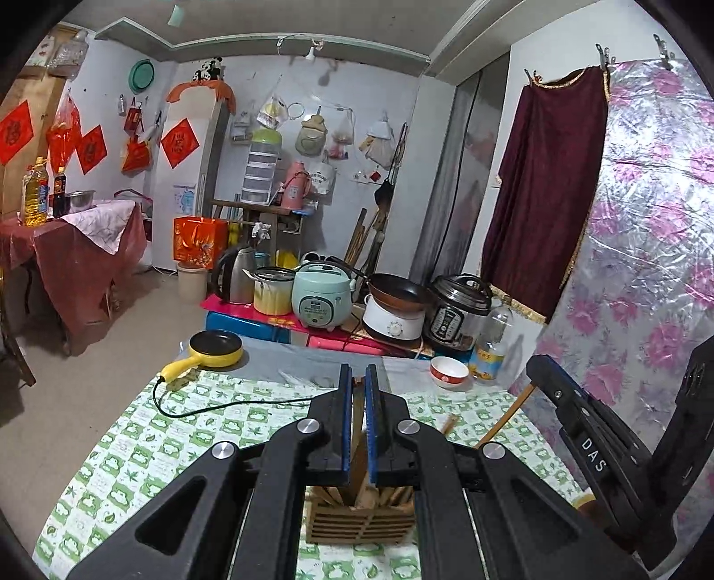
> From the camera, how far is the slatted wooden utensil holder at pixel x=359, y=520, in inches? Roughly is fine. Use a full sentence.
The camera is separated from the slatted wooden utensil holder at pixel x=359, y=520 by 10 inches.
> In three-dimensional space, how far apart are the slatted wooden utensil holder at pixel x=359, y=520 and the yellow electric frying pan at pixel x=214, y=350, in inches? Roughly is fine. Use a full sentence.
The actual distance between the slatted wooden utensil holder at pixel x=359, y=520 and the yellow electric frying pan at pixel x=214, y=350 is close to 21 inches.
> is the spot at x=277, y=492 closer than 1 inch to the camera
nope
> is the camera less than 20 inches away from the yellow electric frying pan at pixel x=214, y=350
nope
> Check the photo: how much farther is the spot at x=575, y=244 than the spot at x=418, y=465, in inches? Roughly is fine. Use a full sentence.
Along the optical axis, the spot at x=575, y=244 is offset behind the spot at x=418, y=465 by 20 inches.
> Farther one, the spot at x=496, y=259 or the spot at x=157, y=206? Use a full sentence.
In this photo, of the spot at x=496, y=259 and the spot at x=157, y=206, the more distant one is the spot at x=157, y=206.
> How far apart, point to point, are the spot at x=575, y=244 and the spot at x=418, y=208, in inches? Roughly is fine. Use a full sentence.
The segment joining the spot at x=575, y=244 and the spot at x=418, y=208 has a length of 68 inches.
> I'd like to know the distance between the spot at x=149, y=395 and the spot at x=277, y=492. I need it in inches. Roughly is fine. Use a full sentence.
The spot at x=277, y=492 lies at a distance from the spot at x=149, y=395 of about 23 inches.
